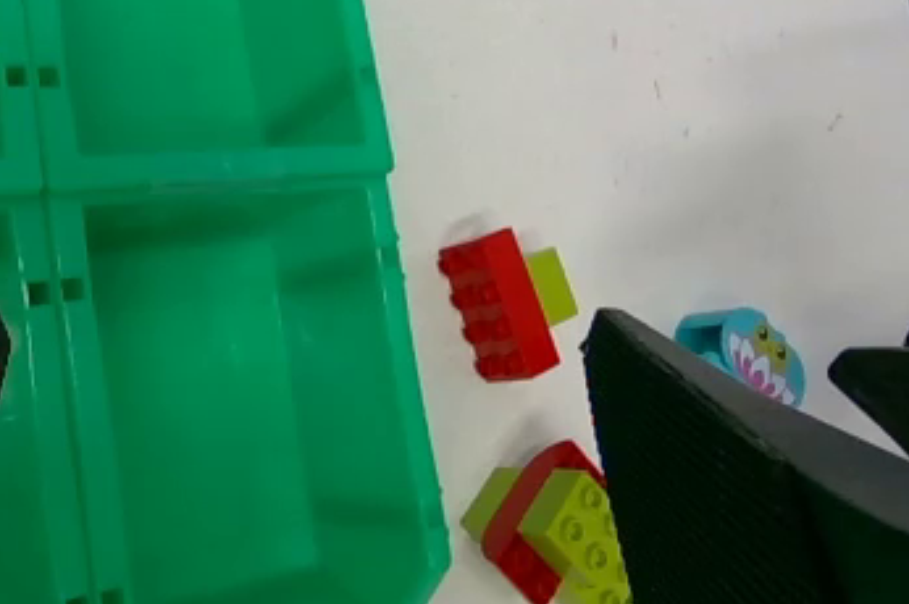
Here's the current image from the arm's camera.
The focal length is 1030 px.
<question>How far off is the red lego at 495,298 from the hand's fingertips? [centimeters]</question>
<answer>29.9 cm</answer>
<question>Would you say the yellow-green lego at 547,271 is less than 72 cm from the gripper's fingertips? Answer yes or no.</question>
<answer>yes</answer>
